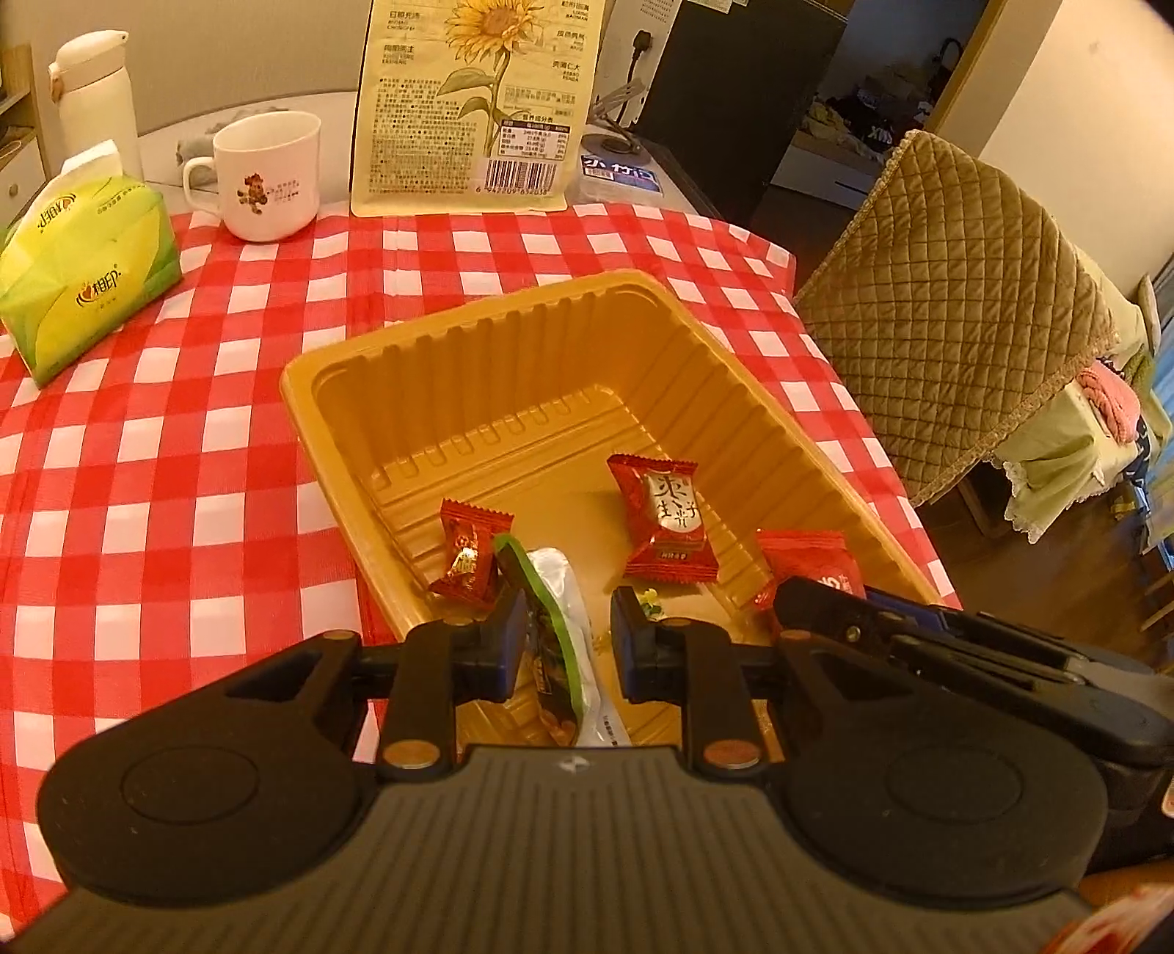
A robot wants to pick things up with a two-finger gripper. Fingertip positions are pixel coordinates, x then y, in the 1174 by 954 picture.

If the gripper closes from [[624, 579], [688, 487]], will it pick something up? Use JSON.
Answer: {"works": false, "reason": "finger_hits_object"}

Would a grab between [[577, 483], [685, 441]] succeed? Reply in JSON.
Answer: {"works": false, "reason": "slips"}

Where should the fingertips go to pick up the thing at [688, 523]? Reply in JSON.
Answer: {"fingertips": [[590, 535], [707, 514]]}

